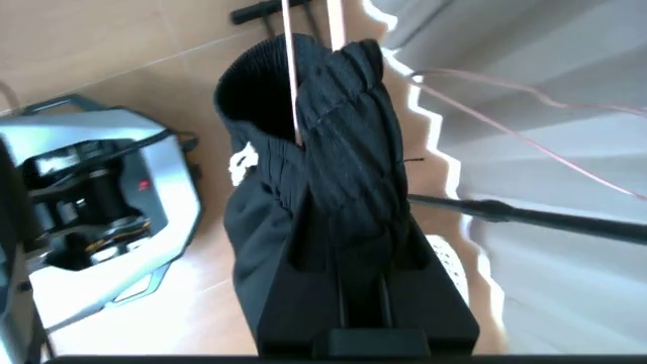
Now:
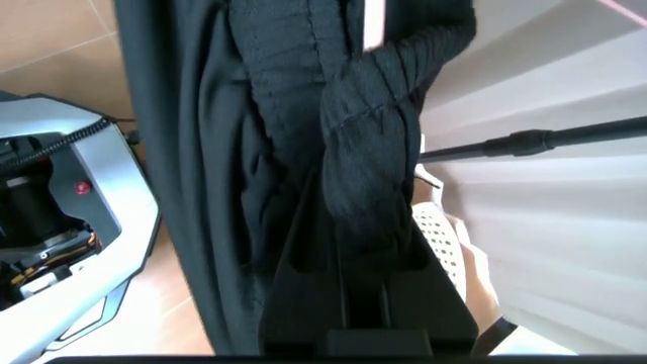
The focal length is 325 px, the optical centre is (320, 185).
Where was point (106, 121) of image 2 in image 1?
[168, 133]
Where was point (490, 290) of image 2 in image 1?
[502, 327]
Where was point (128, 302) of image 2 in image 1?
[168, 280]
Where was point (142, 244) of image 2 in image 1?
[183, 235]
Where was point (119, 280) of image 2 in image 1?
[163, 261]
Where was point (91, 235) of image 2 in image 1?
[146, 220]
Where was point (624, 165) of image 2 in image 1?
hidden
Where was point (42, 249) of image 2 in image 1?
[111, 228]
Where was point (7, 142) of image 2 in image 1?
[96, 142]
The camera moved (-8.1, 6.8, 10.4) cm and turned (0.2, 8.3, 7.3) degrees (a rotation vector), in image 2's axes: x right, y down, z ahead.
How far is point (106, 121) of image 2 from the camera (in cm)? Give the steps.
In image 1: (168, 133)
Lens distortion: small
Without the rotation = (168, 133) rotated by (-0.2, -8.3, -7.3) degrees = (100, 154)
Shift in y = 154 - 121 = 33 px
Pixels from centre = 154 - 185 = -31 px
Depth = (focal length · move down - pixels from centre · move ahead) / shift = (325 · 6.8 - (-31) · 10.4) / 33 = (2210 - (-322.4)) / 33 = 2532.4 / 33 = 76.7 cm
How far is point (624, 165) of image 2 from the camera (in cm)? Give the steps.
In image 1: hidden, so can't triangulate
Depth ≈ 72.7 cm
